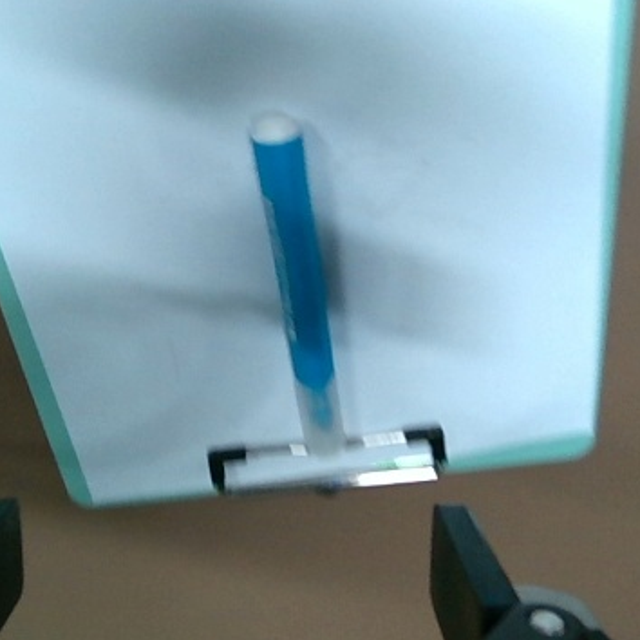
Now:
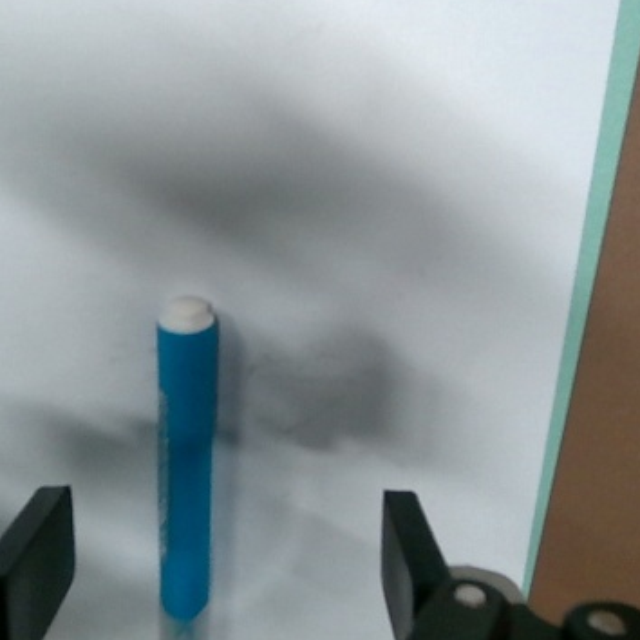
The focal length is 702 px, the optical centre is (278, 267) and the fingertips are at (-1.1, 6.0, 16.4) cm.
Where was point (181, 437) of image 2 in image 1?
[290, 231]
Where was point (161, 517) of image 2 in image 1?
[284, 302]
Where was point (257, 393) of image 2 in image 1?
[347, 185]
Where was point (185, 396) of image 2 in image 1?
[287, 197]
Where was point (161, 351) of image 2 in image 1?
[259, 164]
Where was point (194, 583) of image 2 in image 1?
[320, 357]
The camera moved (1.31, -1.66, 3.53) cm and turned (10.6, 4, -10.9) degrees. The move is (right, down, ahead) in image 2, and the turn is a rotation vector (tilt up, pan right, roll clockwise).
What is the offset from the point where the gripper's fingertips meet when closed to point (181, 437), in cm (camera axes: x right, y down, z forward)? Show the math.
In image 1: (290, 231)
Lens distortion: small
Without the rotation = (290, 231) rotated by (-10.6, -4, 10.9) degrees = (235, 359)
Disparity in y = 359 - 437 = -78 px
Pixels from centre = 359 - 267 = 92 px
Depth = (focal length × move down - pixels from centre × move ahead) / disparity = (702 × (-1.66) - 92 × 3.53) / (-78) = (-1165.32 - 324.76) / (-78) = -1490.08 / (-78) = 19.1 cm
Right of the camera = (x - centre x) × depth / focal length = (181 - 278) × 19.1 / 702 = -2.6 cm
Down from the camera = (y - centre y) × depth / focal length = (437 - 267) × 19.1 / 702 = 4.6 cm
From the fingertips = (right, down, depth) - fingertips = (-2.6, 4.6, 19.1) - (-1.1, 6.0, 16.4) = (-1.5, -1.4, 2.7) cm
Would the fingertips close on that exact spot? no
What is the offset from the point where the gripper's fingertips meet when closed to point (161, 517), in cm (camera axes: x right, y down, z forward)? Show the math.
In image 1: (284, 302)
Lens distortion: small
Without the rotation = (284, 302) rotated by (-10.6, -4, 10.9) degrees = (215, 430)
Disparity in y = 430 - 517 = -87 px
Pixels from centre = 430 - 267 = 163 px
Depth = (focal length × move down - pixels from centre × move ahead) / disparity = (702 × (-1.66) - 163 × 3.53) / (-87) = (-1165.32 - 575.39) / (-87) = -1740.71 / (-87) = 20.0 cm
Right of the camera = (x - centre x) × depth / focal length = (161 - 278) × 20.0 / 702 = -3.3 cm
Down from the camera = (y - centre y) × depth / focal length = (517 - 267) × 20.0 / 702 = 7.1 cm
From the fingertips = (right, down, depth) - fingertips = (-3.3, 7.1, 20.0) - (-1.1, 6.0, 16.4) = (-2.2, 1.1, 3.6) cm
Would the fingertips close on that exact spot? no
